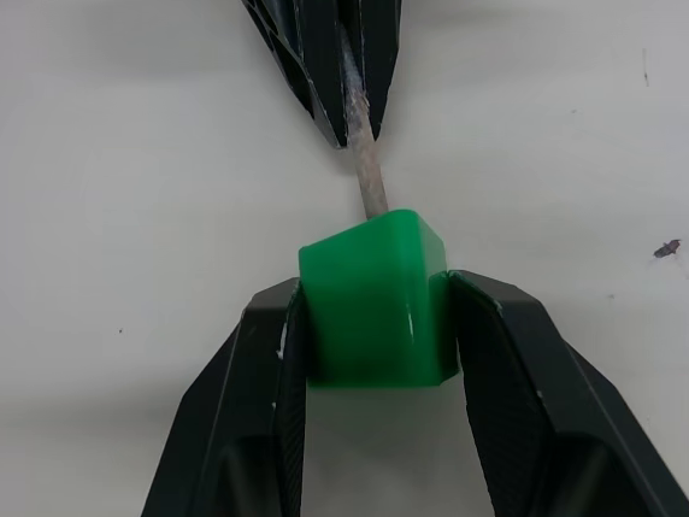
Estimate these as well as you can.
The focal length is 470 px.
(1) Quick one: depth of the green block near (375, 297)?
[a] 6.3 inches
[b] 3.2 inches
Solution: [b] 3.2 inches
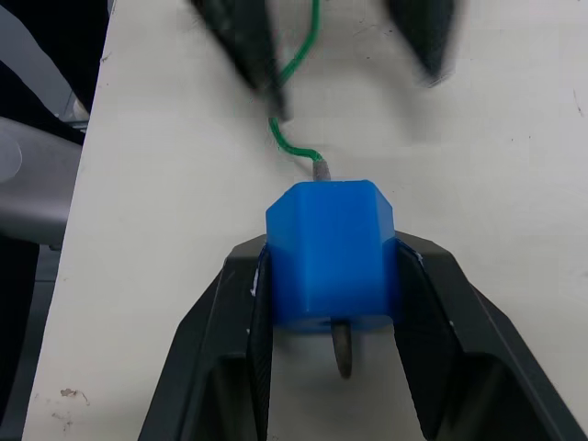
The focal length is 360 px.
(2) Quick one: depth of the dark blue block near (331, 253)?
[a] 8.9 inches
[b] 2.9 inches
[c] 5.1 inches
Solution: [b] 2.9 inches
